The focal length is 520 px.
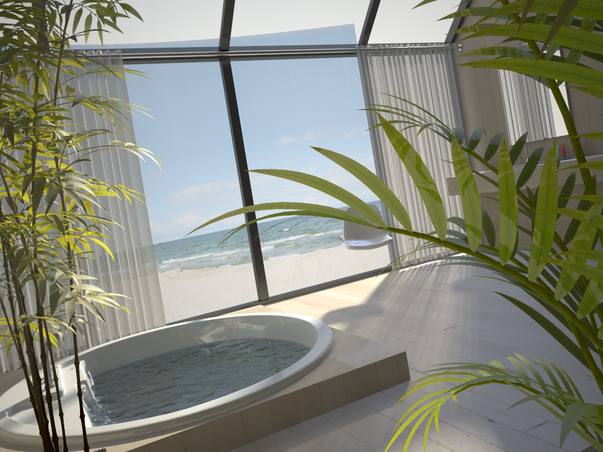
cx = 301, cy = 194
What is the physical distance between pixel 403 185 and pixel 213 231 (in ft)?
33.8

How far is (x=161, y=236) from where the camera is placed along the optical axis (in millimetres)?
14030

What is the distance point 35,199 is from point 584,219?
3.33ft

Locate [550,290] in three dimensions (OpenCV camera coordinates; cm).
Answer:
(35, 13, 73)

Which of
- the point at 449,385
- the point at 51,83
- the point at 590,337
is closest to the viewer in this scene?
the point at 590,337

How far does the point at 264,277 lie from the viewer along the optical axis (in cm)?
431

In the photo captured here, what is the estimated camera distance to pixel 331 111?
15.3 meters

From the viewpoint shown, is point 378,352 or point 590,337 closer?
point 590,337

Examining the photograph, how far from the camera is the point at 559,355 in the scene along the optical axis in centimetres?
223

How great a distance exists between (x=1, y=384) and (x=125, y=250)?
3.91 feet

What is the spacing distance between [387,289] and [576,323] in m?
3.63

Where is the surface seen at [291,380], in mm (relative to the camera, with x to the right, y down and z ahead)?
(-39, 737, 2067)

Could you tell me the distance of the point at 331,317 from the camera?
138 inches

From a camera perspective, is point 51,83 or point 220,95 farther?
point 220,95

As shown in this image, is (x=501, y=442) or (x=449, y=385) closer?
(x=501, y=442)

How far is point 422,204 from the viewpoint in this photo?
4927 mm

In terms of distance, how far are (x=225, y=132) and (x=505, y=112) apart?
35.0 ft

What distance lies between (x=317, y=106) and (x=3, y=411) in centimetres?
1365

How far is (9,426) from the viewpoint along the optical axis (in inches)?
79.4

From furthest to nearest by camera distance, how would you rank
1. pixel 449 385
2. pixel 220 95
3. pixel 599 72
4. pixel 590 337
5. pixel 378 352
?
pixel 220 95, pixel 378 352, pixel 449 385, pixel 590 337, pixel 599 72

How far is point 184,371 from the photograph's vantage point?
110 inches

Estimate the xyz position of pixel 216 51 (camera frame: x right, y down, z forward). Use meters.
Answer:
(-0.67, -1.13, 4.12)

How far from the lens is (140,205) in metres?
3.81
